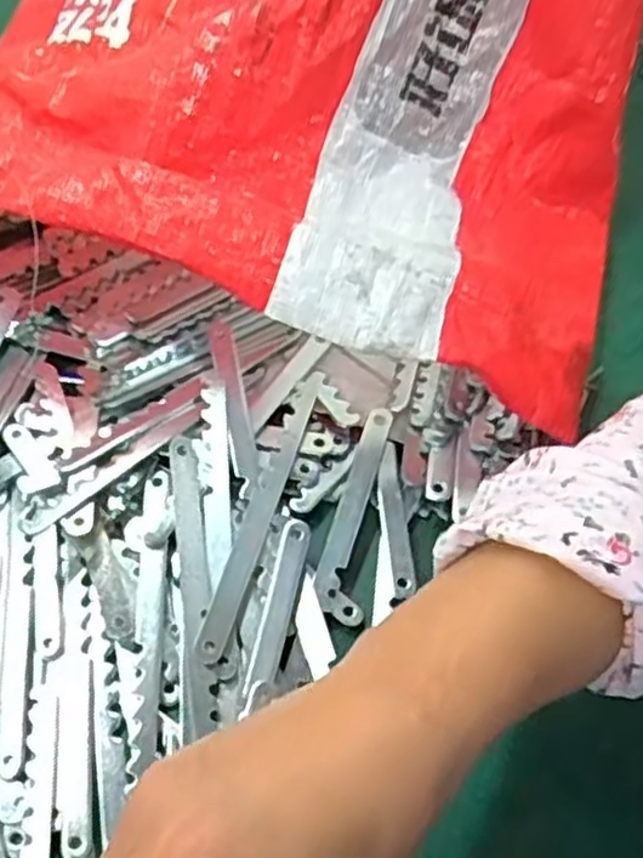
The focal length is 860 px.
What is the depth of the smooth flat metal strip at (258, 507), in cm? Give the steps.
Opposite edges: (313, 375), (205, 666)
Physical size ≈ 14.7 cm
Apparent size = √((313 - 205)² + (666 - 375)²) = 310 px
Distance from the camera = focal length × physical size / apparent size = 860 × 14.7 / 310 = 40.8 cm
